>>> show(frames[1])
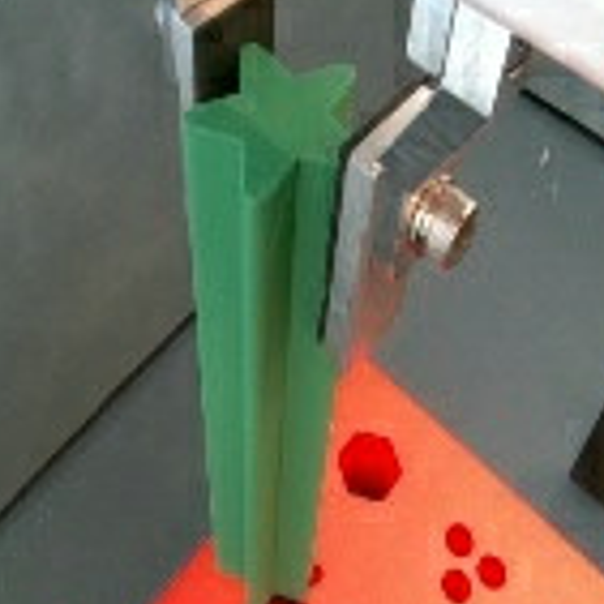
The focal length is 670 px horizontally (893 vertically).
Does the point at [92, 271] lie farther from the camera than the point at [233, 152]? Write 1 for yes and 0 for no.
1
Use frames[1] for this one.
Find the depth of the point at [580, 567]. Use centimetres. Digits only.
35.4
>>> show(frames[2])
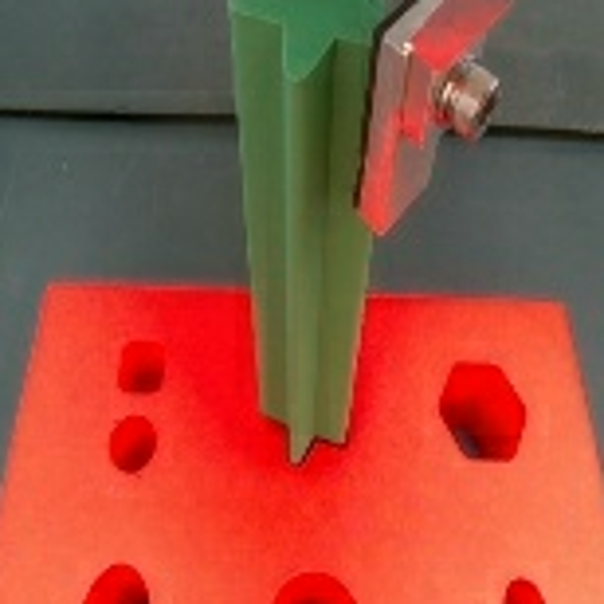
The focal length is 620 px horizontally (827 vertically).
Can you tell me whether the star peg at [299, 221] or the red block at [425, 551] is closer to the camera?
star peg
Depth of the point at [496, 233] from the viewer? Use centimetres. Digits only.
35.8
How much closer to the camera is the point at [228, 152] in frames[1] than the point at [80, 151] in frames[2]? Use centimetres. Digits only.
23.6
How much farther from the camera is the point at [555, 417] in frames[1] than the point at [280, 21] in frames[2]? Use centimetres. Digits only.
33.7
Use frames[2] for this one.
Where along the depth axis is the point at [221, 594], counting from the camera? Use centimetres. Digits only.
22.1
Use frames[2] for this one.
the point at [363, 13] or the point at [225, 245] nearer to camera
point at [363, 13]
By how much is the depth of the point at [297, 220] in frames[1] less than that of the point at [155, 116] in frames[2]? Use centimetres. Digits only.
24.6
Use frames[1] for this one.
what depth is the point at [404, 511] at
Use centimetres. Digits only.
36.7
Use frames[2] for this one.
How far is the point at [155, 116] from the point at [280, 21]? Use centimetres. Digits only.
28.0
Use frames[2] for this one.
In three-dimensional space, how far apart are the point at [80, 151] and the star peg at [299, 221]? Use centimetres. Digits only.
27.2
